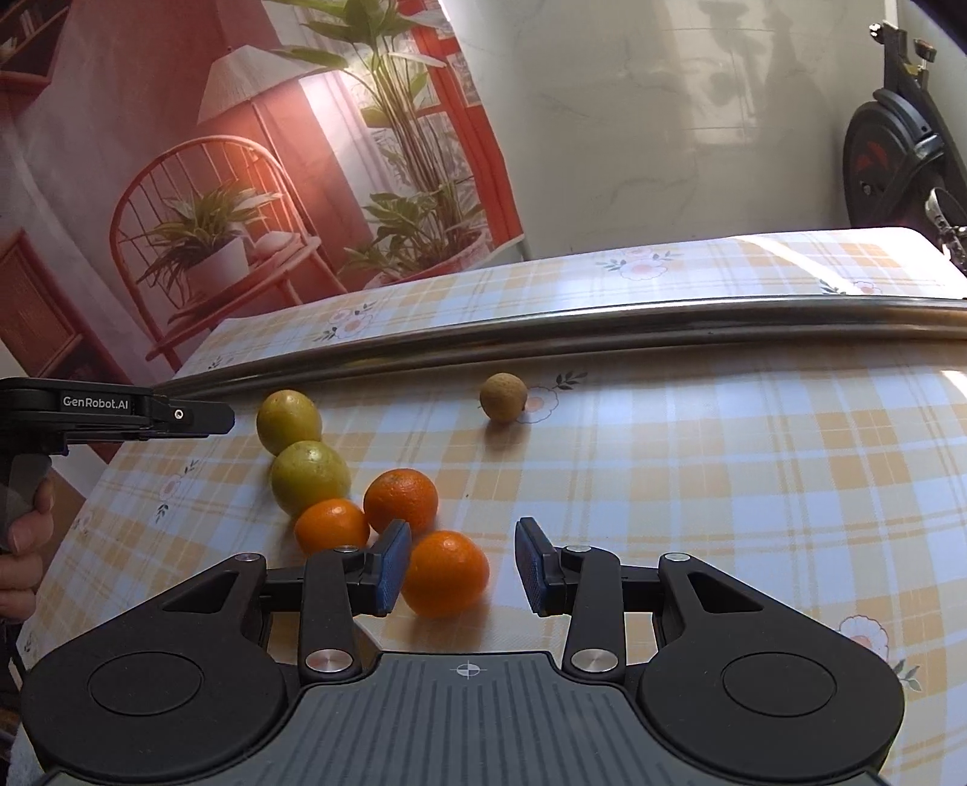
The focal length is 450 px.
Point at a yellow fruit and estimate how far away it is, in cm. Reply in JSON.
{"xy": [287, 418], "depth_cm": 28.4}
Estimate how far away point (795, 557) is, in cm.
14.6
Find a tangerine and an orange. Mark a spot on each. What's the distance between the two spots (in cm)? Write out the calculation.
Tangerine: at (448, 574), depth ≈ 17.5 cm
Orange: at (404, 495), depth ≈ 21.4 cm
Gap in the image plane ≈ 3.4 cm
Depth gap = 21.4 − 17.5 = 3.9 cm
Total distance = √(gap in the image plane² + depth gap²) = √(3.4² + 3.9²) = 5.2 cm
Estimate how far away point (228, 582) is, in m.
0.079
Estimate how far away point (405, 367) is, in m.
0.317
